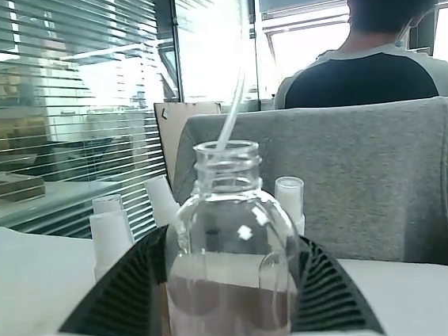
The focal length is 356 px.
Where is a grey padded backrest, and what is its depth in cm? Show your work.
Location: (389, 172)
Endpoints: (358, 106), (358, 257)
Apparent size = 257 - 106 = 151 px
Physical size ≈ 21.9 cm
Distance = focal length · physical size / apparent size = 356 · 21.9 / 151 = 51.6 cm
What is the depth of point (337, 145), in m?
0.505
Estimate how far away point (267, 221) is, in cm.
11.8
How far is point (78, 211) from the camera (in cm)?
117.5
